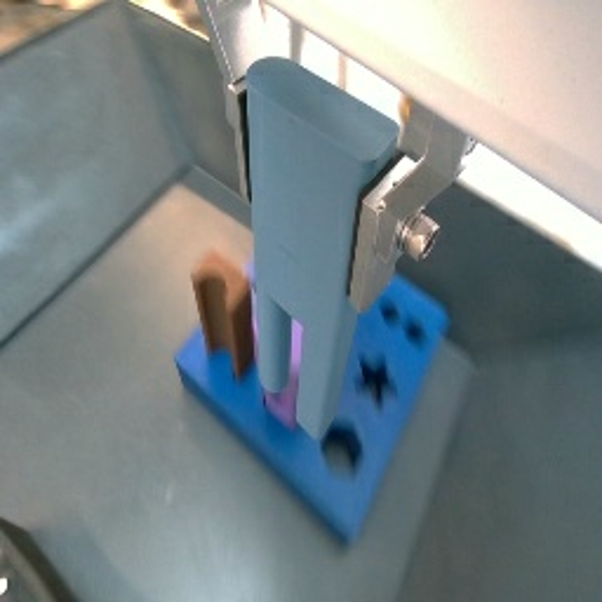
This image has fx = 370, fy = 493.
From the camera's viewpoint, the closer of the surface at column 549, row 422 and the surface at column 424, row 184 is the surface at column 424, row 184.
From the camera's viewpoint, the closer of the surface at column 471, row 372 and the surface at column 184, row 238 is the surface at column 471, row 372.
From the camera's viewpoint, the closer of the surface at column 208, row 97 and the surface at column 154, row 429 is the surface at column 154, row 429.
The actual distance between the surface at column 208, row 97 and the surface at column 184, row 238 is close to one hundred sixty millimetres.
